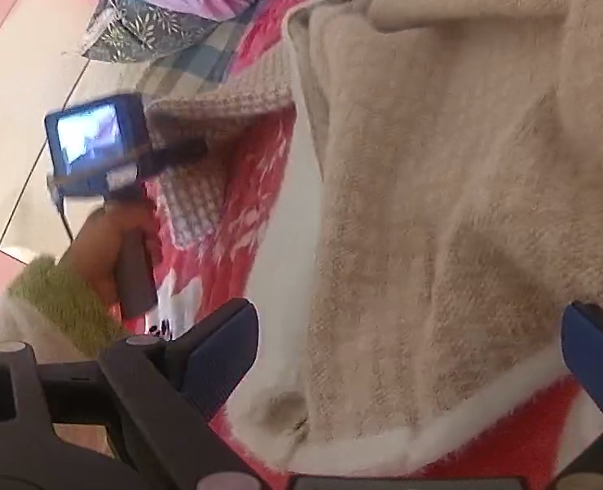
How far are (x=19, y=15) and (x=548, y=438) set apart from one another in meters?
1.16

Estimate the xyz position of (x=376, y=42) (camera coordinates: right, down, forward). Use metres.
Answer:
(0.039, -0.110, 0.320)

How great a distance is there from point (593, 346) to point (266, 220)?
1.321 feet

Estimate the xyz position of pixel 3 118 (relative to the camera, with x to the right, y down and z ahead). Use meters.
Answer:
(-0.550, -0.210, 1.002)

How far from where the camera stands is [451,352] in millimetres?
190

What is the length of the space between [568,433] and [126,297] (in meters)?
0.38

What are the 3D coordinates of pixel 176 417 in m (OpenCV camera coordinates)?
(-0.017, 0.023, 0.079)

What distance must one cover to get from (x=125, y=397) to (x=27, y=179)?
104.2 cm

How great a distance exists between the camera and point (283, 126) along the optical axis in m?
0.58

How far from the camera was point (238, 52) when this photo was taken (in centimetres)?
90.4

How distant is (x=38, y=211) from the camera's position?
1.01m

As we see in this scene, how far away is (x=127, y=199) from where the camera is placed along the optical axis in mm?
502

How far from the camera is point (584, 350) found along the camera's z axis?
0.11 metres

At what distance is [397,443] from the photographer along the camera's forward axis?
8.15 inches

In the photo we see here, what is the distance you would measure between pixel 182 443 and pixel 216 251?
52.1cm

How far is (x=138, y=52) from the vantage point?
93.4 cm

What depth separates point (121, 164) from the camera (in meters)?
0.49

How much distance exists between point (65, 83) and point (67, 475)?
1100 mm

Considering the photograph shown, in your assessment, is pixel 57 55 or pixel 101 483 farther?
pixel 57 55
